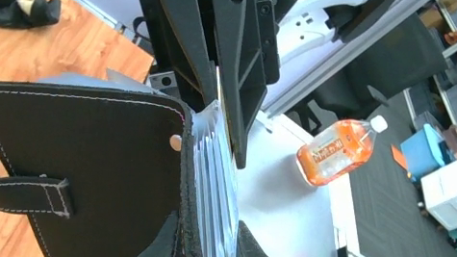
Query: Along the viewing direction, how far away is the orange bottle? (Unit: mm) Reply in plain English.
Result: Its depth is about 870mm.
Query: need width of the orange bottle
(Unit: mm) Reply in plain English.
Result: Around 102mm, I'd say.
Query: How long is it, the orange bottle? (Unit: mm) Reply in plain English.
Result: 203mm, roughly.
